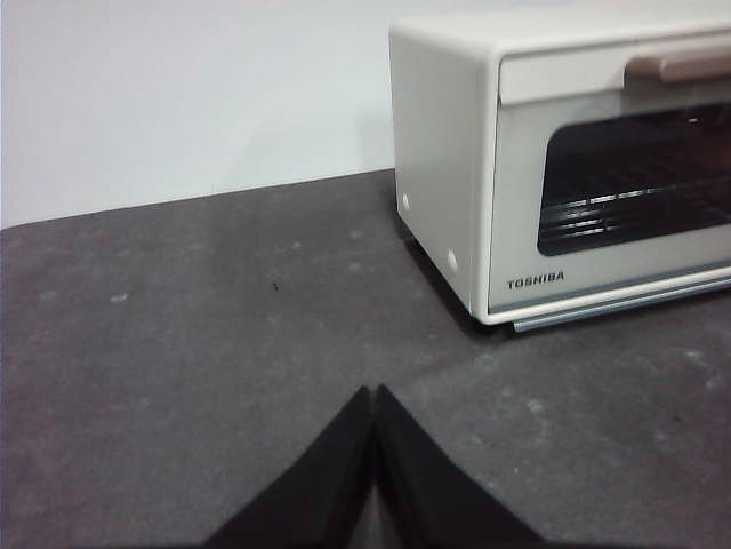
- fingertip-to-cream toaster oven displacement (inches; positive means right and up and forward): [+4.2, +1.8, +8.1]
